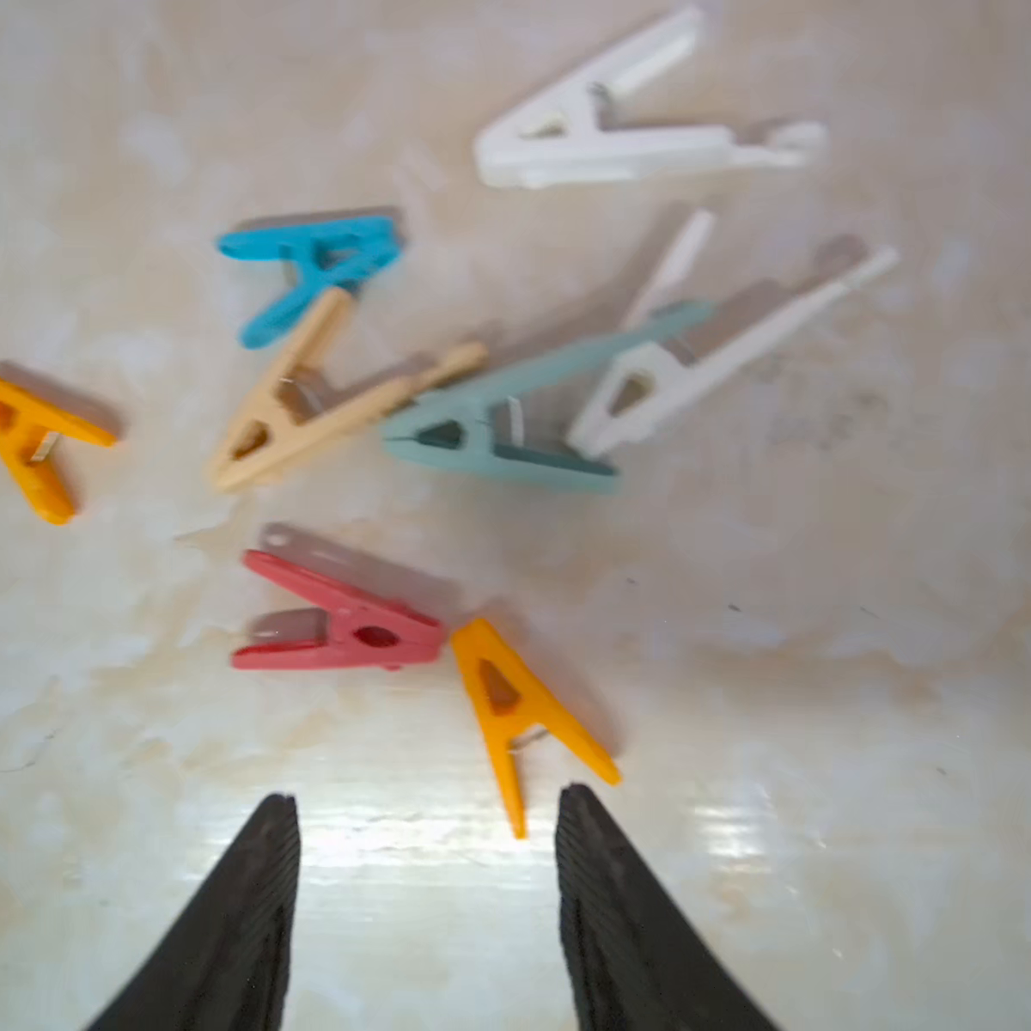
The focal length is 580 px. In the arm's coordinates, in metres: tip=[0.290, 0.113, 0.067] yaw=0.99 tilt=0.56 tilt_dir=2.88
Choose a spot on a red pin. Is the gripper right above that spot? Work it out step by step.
Red pin: at (345, 630)
Going straight down, the gripper lands at: (475, 732)
Offset right in the picture ≈ -0.033 m
Offset up in the picture ≈ 0.024 m
Picture right, in the arm's axes = (cos(yaw), sin(yaw)) = (cos(0.99), sin(0.99)) = (0.549, 0.836)
Picture up, in the arm's axes = (-sin(yaw), cos(yaw)) = (-0.836, 0.549)
Move = offset right × picture right + offset up × picture up = -0.033 × (0.549, 0.836) + 0.024 × (-0.836, 0.549) = (-0.038, -0.014) m
Goal = tip + move = (0.290, 0.113) + (-0.038, -0.014) = (0.252, 0.099) m
Length of the move = √((-0.038)² + (-0.014)²) = 0.040 m
Lined up (within 0.02 m)? 0.040 ≥ 0.02, so no
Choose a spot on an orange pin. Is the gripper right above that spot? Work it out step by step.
Orange pin: at (515, 714)
Going straight down, the gripper lands at: (475, 732)
Offset right in the picture ≈ 0.010 m
Offset up in the picture ≈ 0.005 m
Picture right, in the arm's axes = (cos(yaw), sin(yaw)) = (cos(0.99), sin(0.99)) = (0.549, 0.836)
Picture up, in the arm's axes = (-sin(yaw), cos(yaw)) = (-0.836, 0.549)
Move = offset right × picture right + offset up × picture up = 0.010 × (0.549, 0.836) + 0.005 × (-0.836, 0.549) = (0.001, 0.011) m
Goal = tip + move = (0.290, 0.113) + (0.001, 0.011) = (0.291, 0.124) m
Length of the move = √(0.001² + 0.011²) = 0.011 m
Lined up (within 0.02 m)? 0.011 < 0.02, so yes
